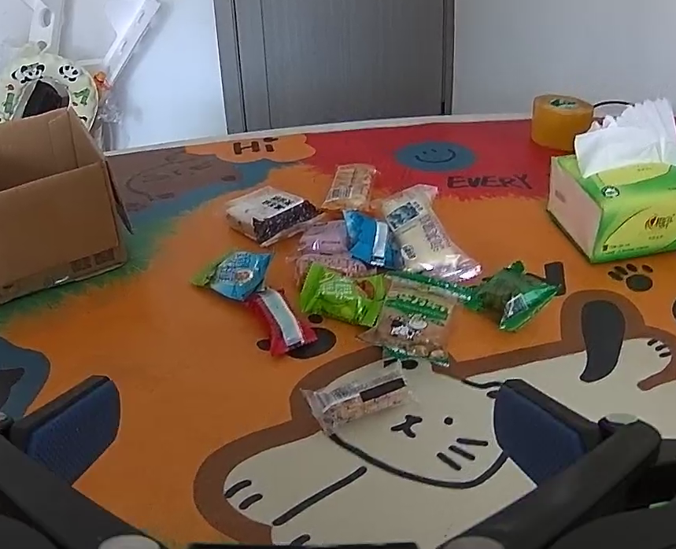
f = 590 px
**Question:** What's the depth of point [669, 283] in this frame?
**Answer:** approx. 439 mm

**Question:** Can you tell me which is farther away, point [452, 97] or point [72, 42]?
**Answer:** point [452, 97]

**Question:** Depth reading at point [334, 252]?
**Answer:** approx. 459 mm

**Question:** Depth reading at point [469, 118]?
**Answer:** approx. 774 mm

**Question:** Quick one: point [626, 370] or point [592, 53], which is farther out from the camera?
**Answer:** point [592, 53]

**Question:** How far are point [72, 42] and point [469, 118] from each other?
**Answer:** approx. 1654 mm

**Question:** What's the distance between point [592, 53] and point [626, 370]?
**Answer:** approx. 1067 mm

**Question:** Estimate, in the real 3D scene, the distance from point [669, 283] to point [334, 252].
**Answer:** approx. 284 mm

